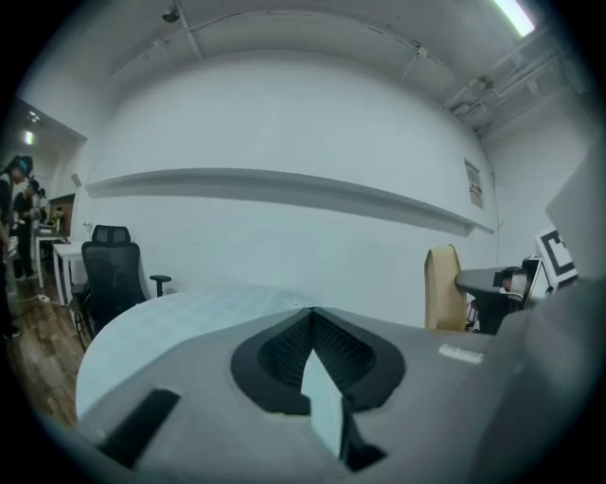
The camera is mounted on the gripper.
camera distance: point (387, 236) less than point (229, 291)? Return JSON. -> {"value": false}
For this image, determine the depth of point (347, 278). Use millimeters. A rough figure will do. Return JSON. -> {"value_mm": 1005}
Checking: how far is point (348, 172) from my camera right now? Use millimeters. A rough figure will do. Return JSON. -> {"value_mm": 852}
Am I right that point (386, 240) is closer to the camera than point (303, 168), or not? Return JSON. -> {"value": false}
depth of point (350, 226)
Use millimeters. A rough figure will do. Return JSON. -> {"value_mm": 1014}
